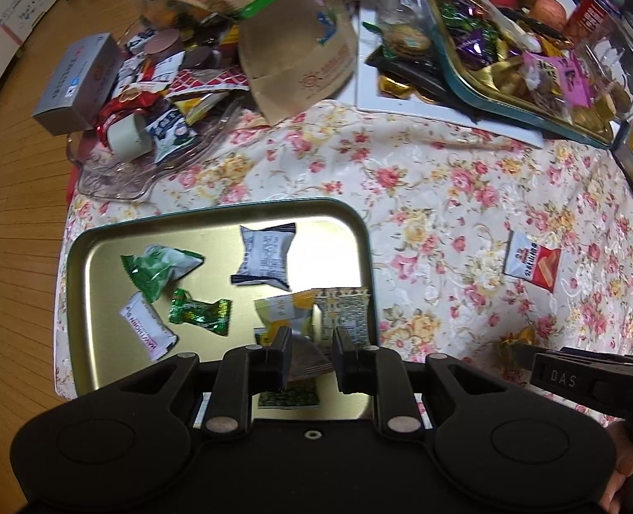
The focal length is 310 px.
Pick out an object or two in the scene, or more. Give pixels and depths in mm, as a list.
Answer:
- gold rectangular metal tray (79, 282): 261 mm
- green twisted candy (201, 313): 257 mm

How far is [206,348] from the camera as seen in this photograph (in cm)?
26.1

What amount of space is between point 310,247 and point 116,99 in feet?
0.90

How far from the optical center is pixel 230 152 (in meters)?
0.27

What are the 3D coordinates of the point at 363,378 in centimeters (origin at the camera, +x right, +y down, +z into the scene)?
(1.6, 4.1, 9.9)

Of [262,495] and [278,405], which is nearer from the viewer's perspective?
[262,495]

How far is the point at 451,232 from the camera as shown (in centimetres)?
27.5

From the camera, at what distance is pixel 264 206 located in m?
0.27

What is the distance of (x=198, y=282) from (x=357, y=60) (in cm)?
29.1

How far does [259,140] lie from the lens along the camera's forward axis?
269 millimetres

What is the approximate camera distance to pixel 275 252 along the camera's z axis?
0.26 m

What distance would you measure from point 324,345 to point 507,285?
189 mm

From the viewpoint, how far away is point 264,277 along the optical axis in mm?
251

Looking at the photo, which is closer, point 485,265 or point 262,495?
point 262,495

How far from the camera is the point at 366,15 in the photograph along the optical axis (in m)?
0.31

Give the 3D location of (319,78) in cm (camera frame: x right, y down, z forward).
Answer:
(0.3, -17.3, 26.5)

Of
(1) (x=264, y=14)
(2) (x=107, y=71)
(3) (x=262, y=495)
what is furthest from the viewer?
(2) (x=107, y=71)

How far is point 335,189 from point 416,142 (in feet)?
0.32
